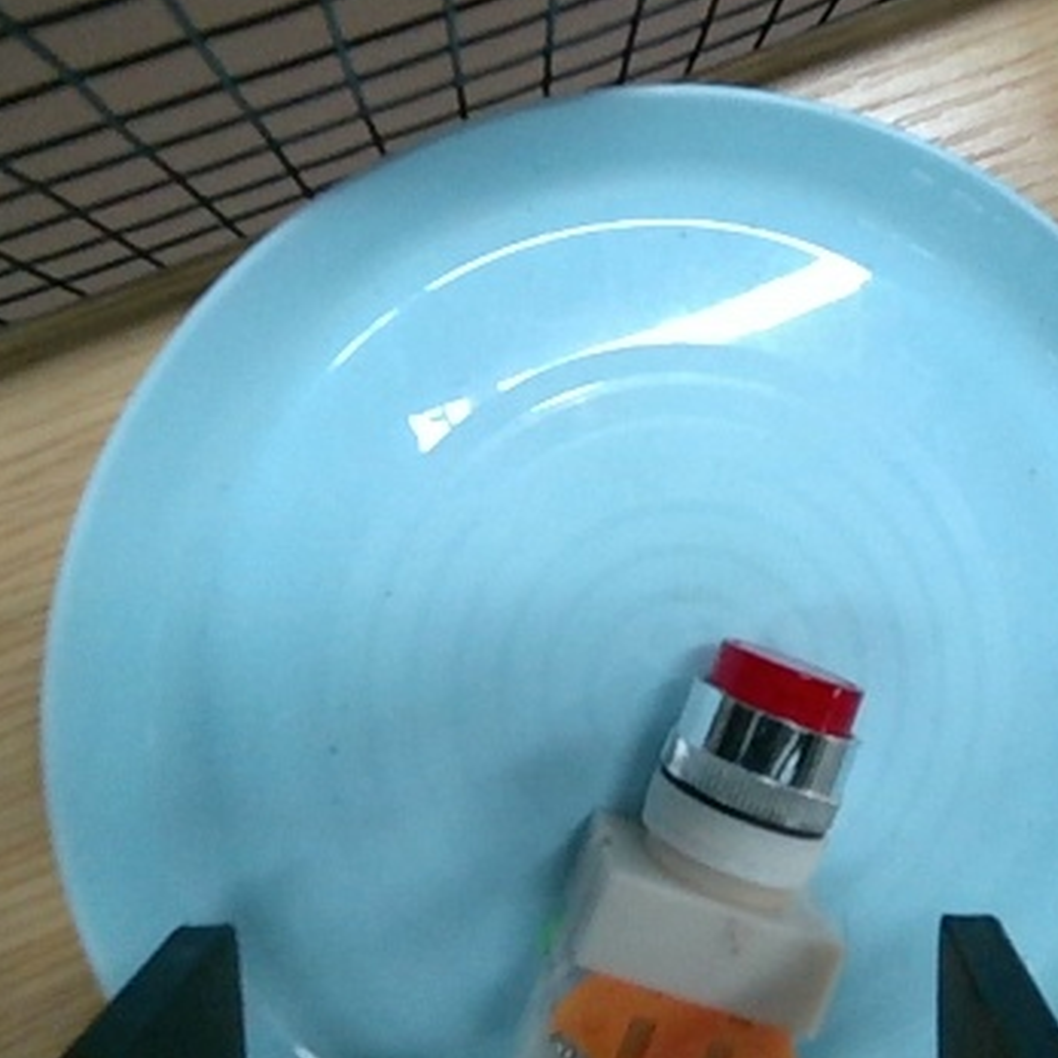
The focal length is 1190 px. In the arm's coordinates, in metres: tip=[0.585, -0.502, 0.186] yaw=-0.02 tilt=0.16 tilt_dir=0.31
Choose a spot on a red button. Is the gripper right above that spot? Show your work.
Red button: at (708, 931)
Going straight down, the gripper lands at: (597, 947)
Error right in the picture: about 0.015 m
Error up in the picture: about 0.004 m
Picture right, in the arm's axes = (cos(yaw), sin(yaw)) = (cos(-0.02), sin(-0.02)) = (1.000, -0.020)
Picture up, in the arm's axes = (-sin(yaw), cos(yaw)) = (0.020, 1.000)
Move = error right * picture right + error up * picture up = 0.015 * (1.000, -0.020) + 0.004 * (0.020, 1.000) = (0.015, 0.004) m
Target = tip + move = (0.585, -0.502) + (0.015, 0.004) = (0.600, -0.498) m
Length of the move = sqrt(0.015^2 + 0.004^2) = 0.016 m
Lined up (within 0.02 m)? 0.016 < 0.02, so yes
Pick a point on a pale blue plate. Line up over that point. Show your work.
Pale blue plate: at (602, 428)
Going straight down, the gripper lands at: (597, 947)
Error right in the picture: about 0.005 m
Error up in the picture: about 0.073 m
Picture right, in the arm's axes = (cos(yaw), sin(yaw)) = (cos(-0.02), sin(-0.02)) = (1.000, -0.020)
Picture up, in the arm's axes = (-sin(yaw), cos(yaw)) = (0.020, 1.000)
Move = error right * picture right + error up * picture up = 0.005 * (1.000, -0.020) + 0.073 * (0.020, 1.000) = (0.006, 0.073) m
Target = tip + move = (0.585, -0.502) + (0.006, 0.073) = (0.591, -0.429) m
Length of the move = sqrt(0.006^2 + 0.073^2) = 0.073 m
Lined up already (within 0.02 m)? 0.073 >= 0.02, so no
